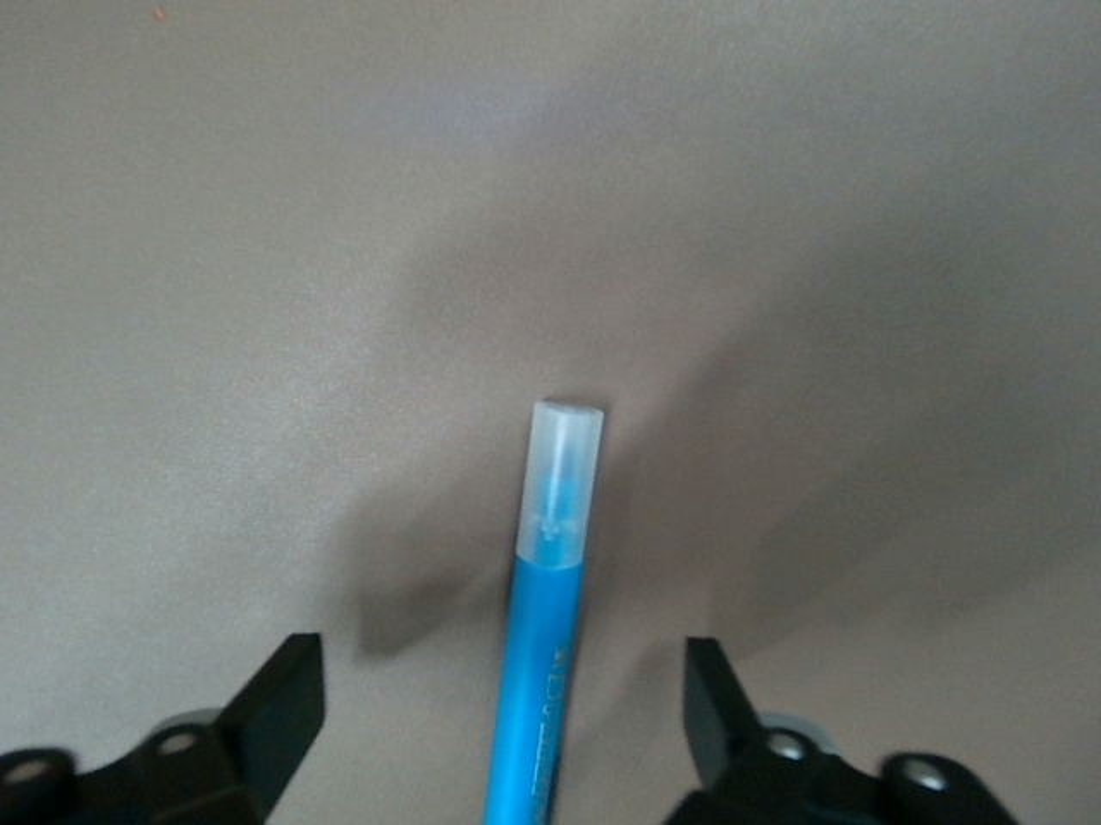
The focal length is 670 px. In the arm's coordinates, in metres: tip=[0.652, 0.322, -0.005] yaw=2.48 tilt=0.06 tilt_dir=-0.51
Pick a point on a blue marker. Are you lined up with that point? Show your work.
Blue marker: pixel (547, 621)
Where the gripper would land: (511, 657)
Offset right in the image: about 0.010 m
Offset up in the image: about 0.012 m
Image right, in the arm's axes = (cos(yaw), sin(yaw)) = (cos(2.48), sin(2.48)) = (-0.789, 0.614)
Image up, in the arm's axes = (-sin(yaw), cos(yaw)) = (-0.614, -0.789)
Move = offset right * image right + offset up * image up = 0.010 * (-0.789, 0.614) + 0.012 * (-0.614, -0.789) = (-0.015, -0.003) m
Goal = tip + move = (0.652, 0.322) + (-0.015, -0.003) = (0.637, 0.319) m
Length of the move = sqrt((-0.015)^2 + (-0.003)^2) = 0.015 m
Lined up (within 0.02 m)? 0.015 < 0.02, so yes
